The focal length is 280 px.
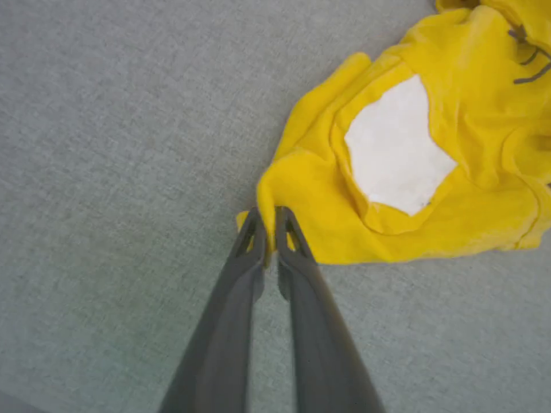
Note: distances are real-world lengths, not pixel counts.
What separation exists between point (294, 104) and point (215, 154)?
0.05m

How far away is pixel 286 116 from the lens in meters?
0.14

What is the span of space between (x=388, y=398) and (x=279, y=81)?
158mm

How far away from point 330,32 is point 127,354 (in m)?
0.19

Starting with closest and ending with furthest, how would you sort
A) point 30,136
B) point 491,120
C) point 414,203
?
point 30,136
point 414,203
point 491,120

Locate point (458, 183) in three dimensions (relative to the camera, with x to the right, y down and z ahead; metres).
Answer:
(0.100, -0.013, 0.155)

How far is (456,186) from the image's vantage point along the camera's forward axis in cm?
15.4

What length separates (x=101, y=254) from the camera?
4.12 inches

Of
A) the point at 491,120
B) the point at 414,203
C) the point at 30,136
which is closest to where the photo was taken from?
the point at 30,136

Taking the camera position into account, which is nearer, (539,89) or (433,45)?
(433,45)

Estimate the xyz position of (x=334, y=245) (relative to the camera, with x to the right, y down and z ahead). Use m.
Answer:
(0.026, 0.017, 0.125)

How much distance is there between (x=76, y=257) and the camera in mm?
102

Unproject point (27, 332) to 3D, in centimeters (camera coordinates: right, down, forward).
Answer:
(-8.9, 4.6, 9.4)

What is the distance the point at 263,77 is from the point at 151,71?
0.173 feet

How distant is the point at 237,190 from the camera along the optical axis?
124 mm

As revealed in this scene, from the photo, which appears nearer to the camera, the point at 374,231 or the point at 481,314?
the point at 374,231

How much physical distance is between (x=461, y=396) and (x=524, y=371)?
4.7 centimetres

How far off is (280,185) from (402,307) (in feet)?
0.28

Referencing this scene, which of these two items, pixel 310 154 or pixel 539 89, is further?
pixel 539 89

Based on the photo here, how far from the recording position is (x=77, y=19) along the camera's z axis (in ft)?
0.38

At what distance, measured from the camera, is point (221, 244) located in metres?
0.12

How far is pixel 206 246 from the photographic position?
0.382ft

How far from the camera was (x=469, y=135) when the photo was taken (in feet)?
0.53
